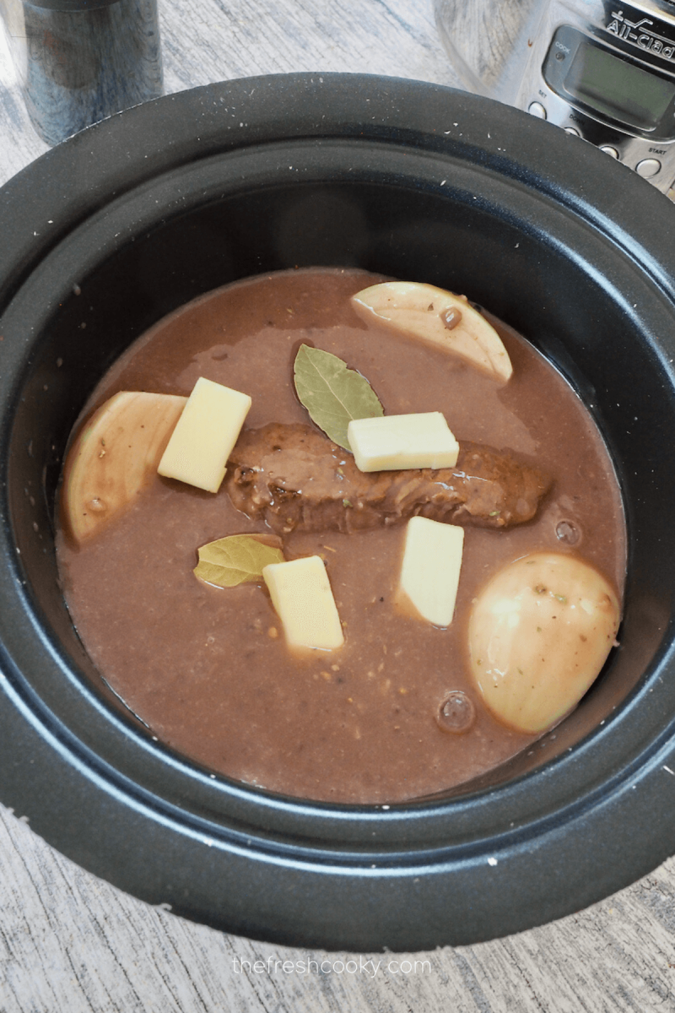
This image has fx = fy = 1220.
Question: Tell me how long the square butter pat located at (204, 436) is, end to end. I need it in cm. Number only.
Answer: 4.0

Question: How far into the scene is the square butter pat located at (204, 436), counting from the camera, in cm? Number only.
Answer: 47.5

Question: What gripper opening do I need for the bay leaf located at (333, 392), in cm? Number only.
Answer: 2.6

Question: If you stretched a string from the square butter pat located at (204, 436) straight to the beef roast located at (372, 498), how long would it be, in cm? Number only.
Answer: 7.0

Question: What gripper opening do I need for the square butter pat located at (204, 436), in cm? Number only.
Answer: 2.3

